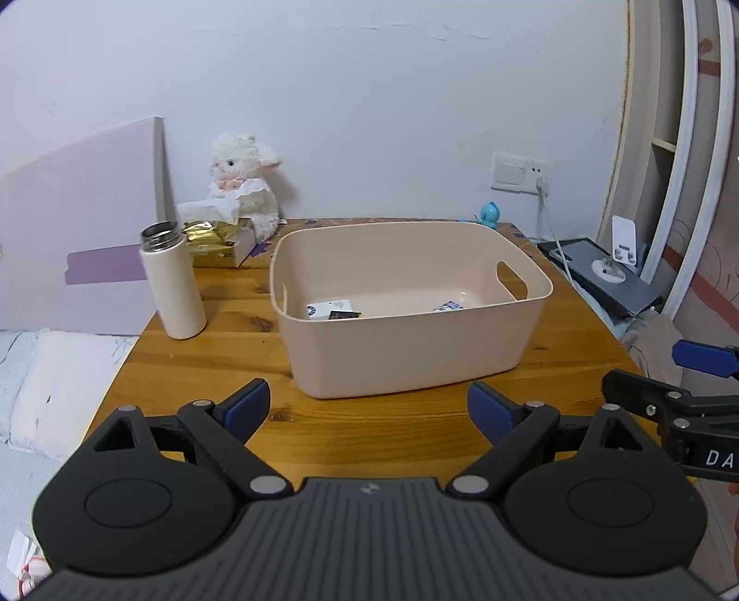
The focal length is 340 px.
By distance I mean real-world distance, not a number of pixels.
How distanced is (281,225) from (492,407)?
0.72 meters

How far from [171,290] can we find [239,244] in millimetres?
235

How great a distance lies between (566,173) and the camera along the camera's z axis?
2.501ft

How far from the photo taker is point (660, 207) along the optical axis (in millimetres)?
749

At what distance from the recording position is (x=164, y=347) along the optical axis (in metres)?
0.41

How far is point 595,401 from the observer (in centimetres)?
35.0

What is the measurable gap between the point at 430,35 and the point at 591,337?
675 millimetres

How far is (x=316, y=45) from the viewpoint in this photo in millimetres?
573

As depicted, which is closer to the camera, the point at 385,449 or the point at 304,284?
the point at 385,449

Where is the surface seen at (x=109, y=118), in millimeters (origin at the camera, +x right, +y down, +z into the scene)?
(-655, -458, 580)

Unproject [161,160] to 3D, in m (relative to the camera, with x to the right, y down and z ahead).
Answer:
(-0.490, -0.331, 0.650)

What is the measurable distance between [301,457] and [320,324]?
0.13 meters

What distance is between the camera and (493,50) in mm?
588

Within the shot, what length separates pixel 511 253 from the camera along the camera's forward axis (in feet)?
1.40

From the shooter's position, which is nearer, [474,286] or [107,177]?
[474,286]

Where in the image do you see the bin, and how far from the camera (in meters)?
[411, 342], 0.311 meters

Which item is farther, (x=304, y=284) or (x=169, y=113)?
(x=169, y=113)

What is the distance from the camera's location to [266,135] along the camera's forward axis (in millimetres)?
679
